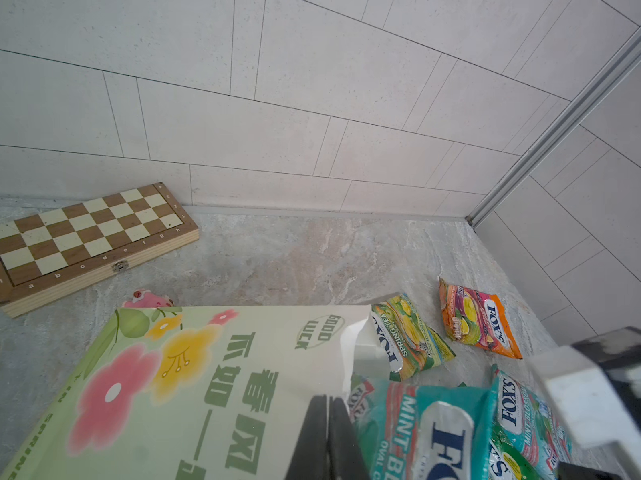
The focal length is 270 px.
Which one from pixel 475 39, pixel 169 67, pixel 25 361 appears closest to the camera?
pixel 25 361

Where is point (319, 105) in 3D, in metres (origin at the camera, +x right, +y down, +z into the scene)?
(-0.003, -0.216, 0.476)

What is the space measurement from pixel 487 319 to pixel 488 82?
0.434 metres

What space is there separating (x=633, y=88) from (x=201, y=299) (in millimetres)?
900

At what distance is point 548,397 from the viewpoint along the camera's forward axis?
113mm

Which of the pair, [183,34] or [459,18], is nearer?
[183,34]

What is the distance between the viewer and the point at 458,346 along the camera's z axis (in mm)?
503

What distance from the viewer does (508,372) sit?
1.642ft

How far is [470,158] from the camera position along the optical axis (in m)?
0.670

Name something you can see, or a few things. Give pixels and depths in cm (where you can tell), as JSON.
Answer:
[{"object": "pink pig toy", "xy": [146, 299], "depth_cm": 35.5}, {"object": "paper bag", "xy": [200, 395]}, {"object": "teal packet", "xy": [420, 432], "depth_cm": 16.2}, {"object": "chessboard", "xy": [80, 241], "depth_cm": 37.7}, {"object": "green-yellow packet", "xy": [408, 340], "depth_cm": 43.8}]

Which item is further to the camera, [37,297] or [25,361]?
[37,297]

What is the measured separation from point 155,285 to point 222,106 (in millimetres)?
278

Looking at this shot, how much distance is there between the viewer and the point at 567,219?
639 mm

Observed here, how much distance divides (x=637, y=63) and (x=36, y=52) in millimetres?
991

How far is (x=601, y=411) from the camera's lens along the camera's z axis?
0.102 metres

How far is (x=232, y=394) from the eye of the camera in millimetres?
135

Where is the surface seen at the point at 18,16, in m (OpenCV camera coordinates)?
(-0.332, -0.231, 0.314)

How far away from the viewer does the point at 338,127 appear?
0.518 metres
